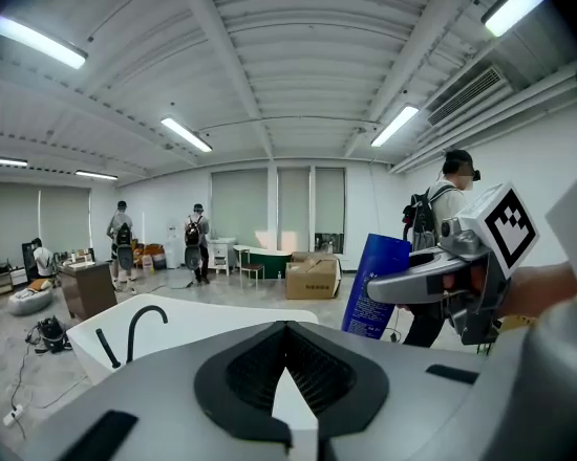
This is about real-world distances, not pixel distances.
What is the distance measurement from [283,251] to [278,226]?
0.696 meters

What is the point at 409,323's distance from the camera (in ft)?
5.141

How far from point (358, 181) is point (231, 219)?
3.339 metres

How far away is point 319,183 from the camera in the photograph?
383.9 cm

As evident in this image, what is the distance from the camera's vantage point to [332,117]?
2080 millimetres

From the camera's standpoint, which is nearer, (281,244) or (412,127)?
(412,127)

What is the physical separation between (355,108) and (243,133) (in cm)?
204.2

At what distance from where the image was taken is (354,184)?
3.685 metres

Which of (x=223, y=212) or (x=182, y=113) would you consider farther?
(x=223, y=212)

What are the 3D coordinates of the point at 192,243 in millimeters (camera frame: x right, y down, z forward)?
(-1980, 250, 2953)

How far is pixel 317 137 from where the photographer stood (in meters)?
3.066

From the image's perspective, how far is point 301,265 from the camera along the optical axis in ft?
8.499

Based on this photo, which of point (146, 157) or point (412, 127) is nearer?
point (412, 127)

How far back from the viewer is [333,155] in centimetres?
350.1

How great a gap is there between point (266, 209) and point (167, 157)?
2.968m

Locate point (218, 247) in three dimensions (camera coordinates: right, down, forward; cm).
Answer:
(-160.8, 38.8, 344.4)

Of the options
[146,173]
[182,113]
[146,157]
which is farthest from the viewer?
[146,173]

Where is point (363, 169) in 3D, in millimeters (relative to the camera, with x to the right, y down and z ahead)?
(1866, -1550, 3658)

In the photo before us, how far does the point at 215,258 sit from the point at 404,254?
382.9 cm

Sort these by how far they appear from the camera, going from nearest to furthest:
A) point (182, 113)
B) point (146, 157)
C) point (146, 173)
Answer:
point (182, 113) < point (146, 157) < point (146, 173)

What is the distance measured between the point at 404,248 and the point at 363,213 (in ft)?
12.904

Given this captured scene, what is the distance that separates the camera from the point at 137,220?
400.7 cm

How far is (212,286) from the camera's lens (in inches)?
109.27
